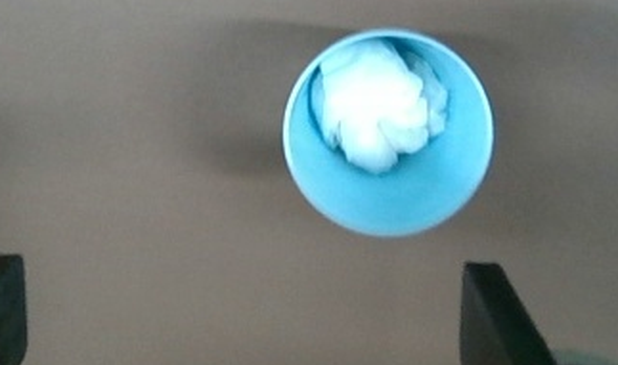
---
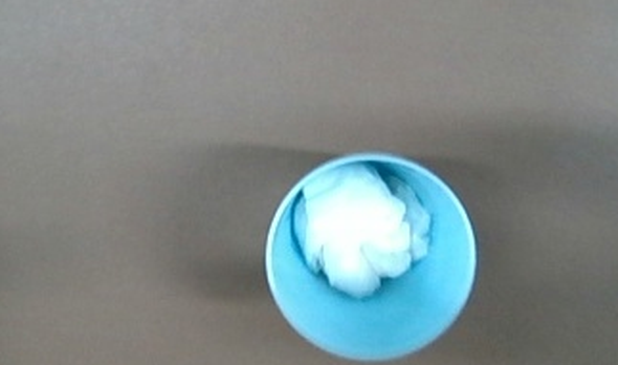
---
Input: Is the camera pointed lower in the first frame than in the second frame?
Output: yes
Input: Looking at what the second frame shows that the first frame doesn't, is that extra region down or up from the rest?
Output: up
